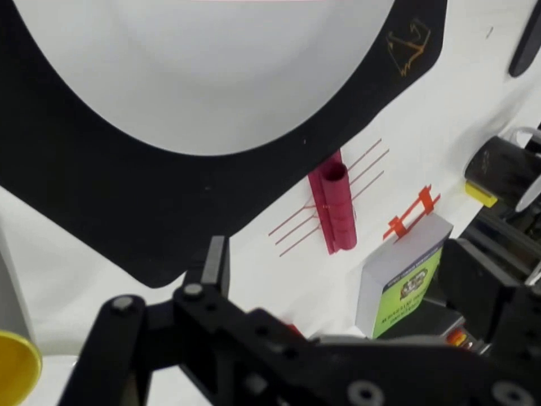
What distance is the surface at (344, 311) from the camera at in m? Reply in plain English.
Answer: The camera sees the surface at (344, 311) at a depth of 0.765 meters.
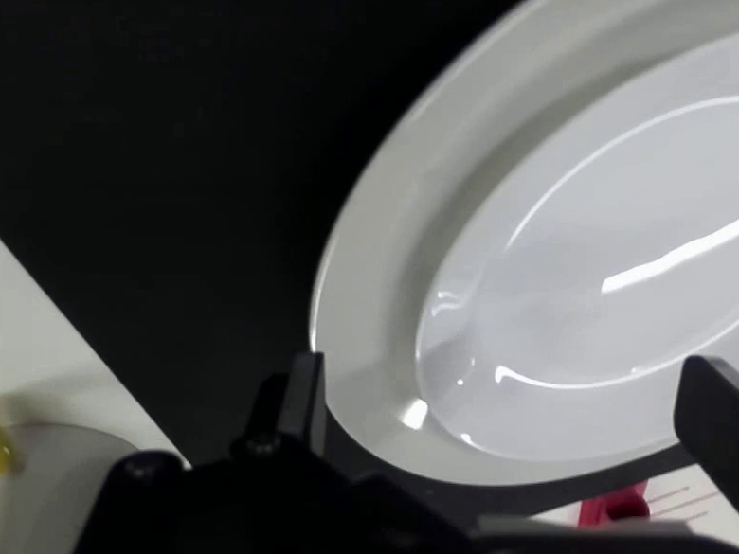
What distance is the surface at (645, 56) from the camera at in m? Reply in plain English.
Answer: The camera sees the surface at (645, 56) at a depth of 0.177 meters.
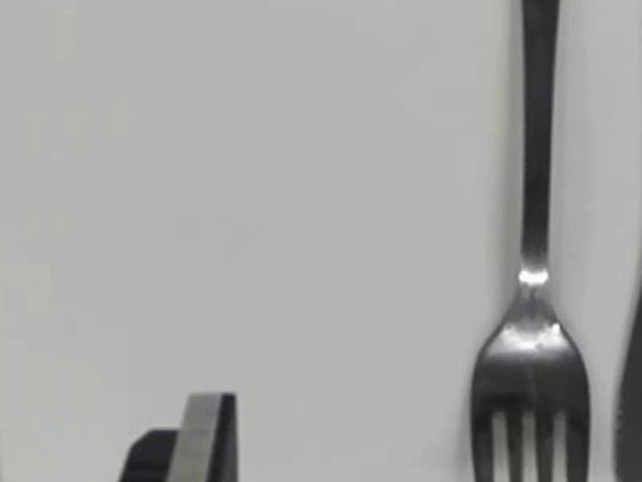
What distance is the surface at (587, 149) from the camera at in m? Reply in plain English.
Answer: The camera sees the surface at (587, 149) at a depth of 0.242 meters.
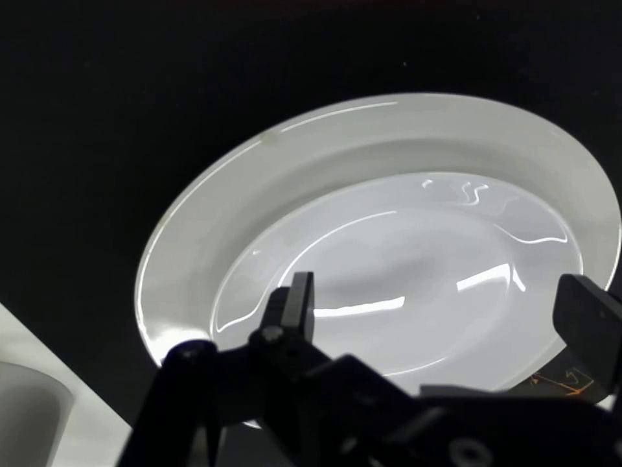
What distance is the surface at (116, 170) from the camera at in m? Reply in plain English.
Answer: The camera sees the surface at (116, 170) at a depth of 0.199 meters.
